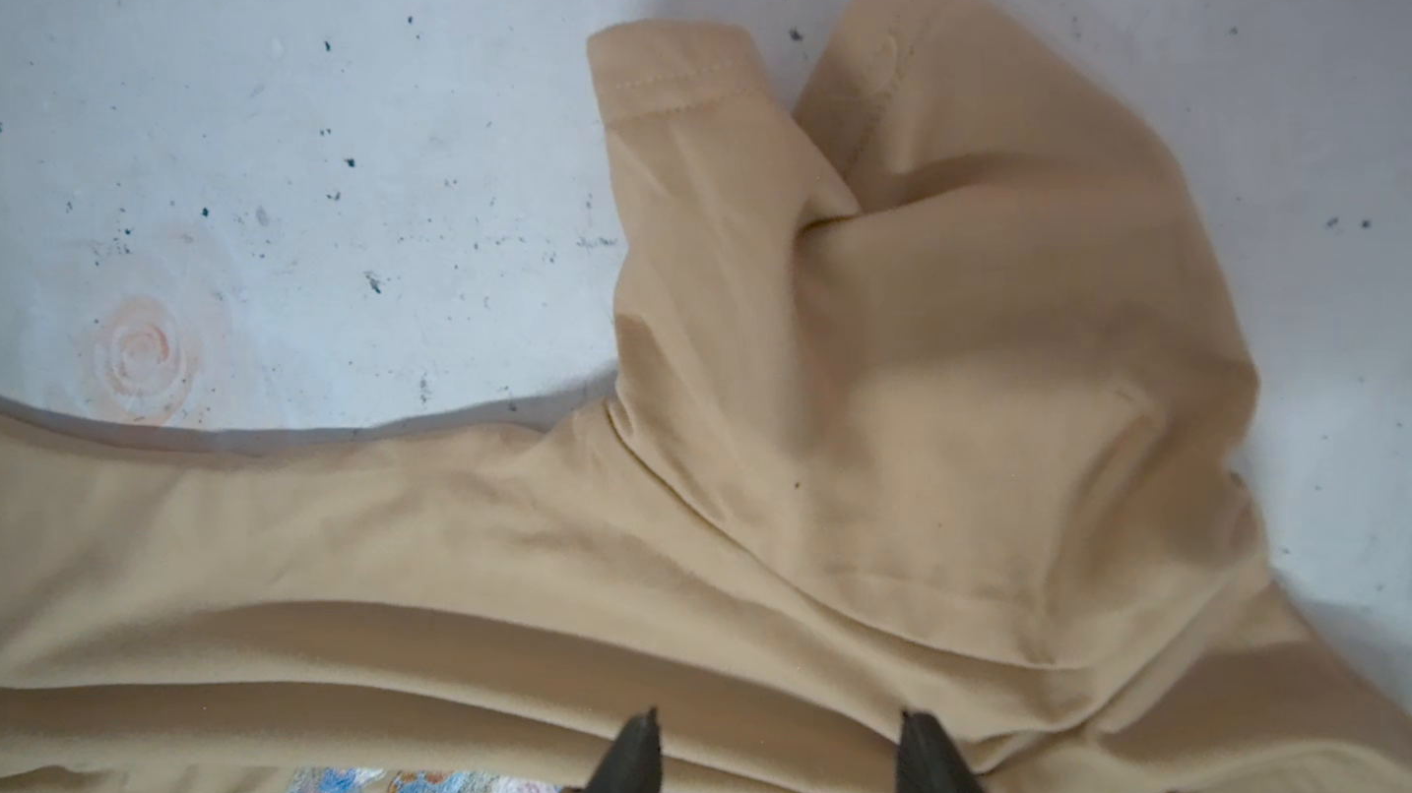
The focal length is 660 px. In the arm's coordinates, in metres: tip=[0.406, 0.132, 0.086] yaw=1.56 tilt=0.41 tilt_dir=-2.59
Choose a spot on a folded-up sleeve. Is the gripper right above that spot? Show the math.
Folded-up sleeve: at (874, 260)
Where the gripper would land: (835, 567)
Offset right in the picture ≈ 0.008 m
Offset up in the picture ≈ 0.066 m
Picture right, in the arm's axes = (cos(yaw), sin(yaw)) = (cos(1.56), sin(1.56)) = (0.011, 1.000)
Picture up, in the arm's axes = (-sin(yaw), cos(yaw)) = (-1.000, 0.011)
Move = offset right * picture right + offset up * picture up = 0.008 * (0.011, 1.000) + 0.066 * (-1.000, 0.011) = (-0.066, 0.009) m
New position = tip + move = (0.406, 0.132) + (-0.066, 0.009) = (0.340, 0.141) m
Length of the move = sqrt((-0.066)^2 + 0.009^2) = 0.067 m
Lined up (within 0.02 m)? 0.067 >= 0.02, so no
